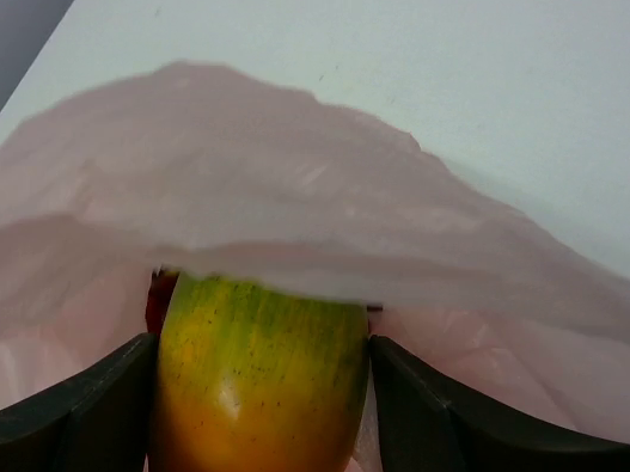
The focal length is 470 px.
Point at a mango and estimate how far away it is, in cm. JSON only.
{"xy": [255, 435], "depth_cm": 10.6}
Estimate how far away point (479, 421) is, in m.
0.078
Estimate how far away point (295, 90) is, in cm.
30.3
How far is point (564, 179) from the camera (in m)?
0.243
